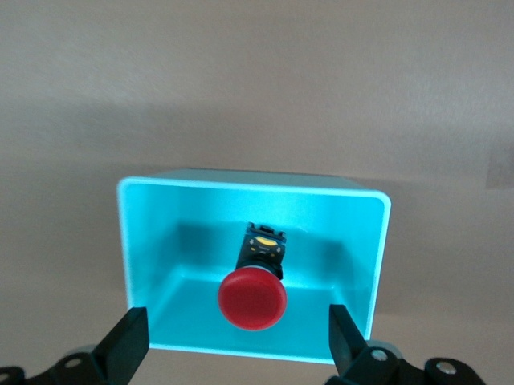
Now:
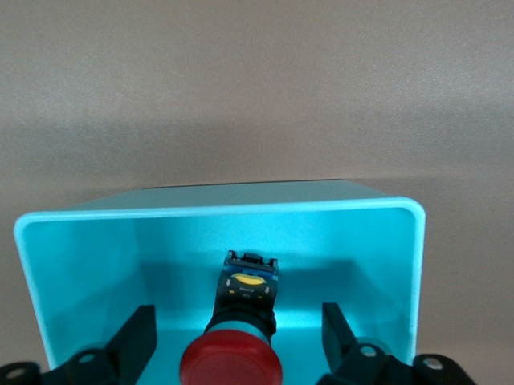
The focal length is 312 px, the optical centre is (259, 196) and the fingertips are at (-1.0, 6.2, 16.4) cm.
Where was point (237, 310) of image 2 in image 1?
[257, 260]
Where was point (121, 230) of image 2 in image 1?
[171, 197]
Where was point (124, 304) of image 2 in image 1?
[166, 256]
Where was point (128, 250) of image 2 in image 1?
[173, 214]
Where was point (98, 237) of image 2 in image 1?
[158, 200]
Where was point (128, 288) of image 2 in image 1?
[170, 243]
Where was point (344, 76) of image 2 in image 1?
[349, 99]
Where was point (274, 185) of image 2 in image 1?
[289, 175]
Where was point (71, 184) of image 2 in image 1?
[133, 159]
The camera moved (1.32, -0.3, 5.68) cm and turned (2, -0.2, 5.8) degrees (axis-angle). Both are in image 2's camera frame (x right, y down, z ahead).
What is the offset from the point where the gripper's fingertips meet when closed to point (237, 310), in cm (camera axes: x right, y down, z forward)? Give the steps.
In image 1: (257, 260)
Lens distortion: small
Without the rotation = (257, 260) rotated by (-2, 0.2, -5.8) degrees = (265, 271)
Disparity in y = 271 - 310 = -39 px
Pixels from centre = 271 - 196 = 75 px
Depth = (focal length * move down - pixels from centre * move ahead) / disparity = (312 * (-0.3) - 75 * 5.68) / (-39) = (-93.6 - 426) / (-39) = -519.6 / (-39) = 13.3 cm
Right of the camera = (x - centre x) * depth / focal length = (237 - 259) * 13.3 / 312 = -0.9 cm
Down from the camera = (y - centre y) * depth / focal length = (310 - 196) * 13.3 / 312 = 4.9 cm
Offset = (right, down, depth) - fingertips = (-0.9, 4.9, 13.3) - (-1.0, 6.2, 16.4) = (0.1, -1.3, -3.1) cm
Between the fingers? maybe
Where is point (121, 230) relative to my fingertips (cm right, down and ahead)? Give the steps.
In image 1: (171, 197)
Lens distortion: small
Without the rotation = (171, 197) rotated by (-2, 0.2, -5.8) degrees = (173, 217)
Disparity in x = 173 - 121 = 52 px
Pixels from centre = 173 - 259 = -86 px
Depth = (focal length * move right - pixels from centre * move ahead) / disparity = (312 * 1.32 - (-86) * 5.68) / 52 = (411.84 - (-488.48)) / 52 = 900.32 / 52 = 17.3 cm
Right of the camera = (x - centre x) * depth / focal length = (121 - 259) * 17.3 / 312 = -7.7 cm
Down from the camera = (y - centre y) * depth / focal length = (230 - 196) * 17.3 / 312 = 1.9 cm
Offset = (right, down, depth) - fingertips = (-7.7, 1.9, 17.3) - (-1.0, 6.2, 16.4) = (-6.7, -4.3, 0.9) cm
Between the fingers? no
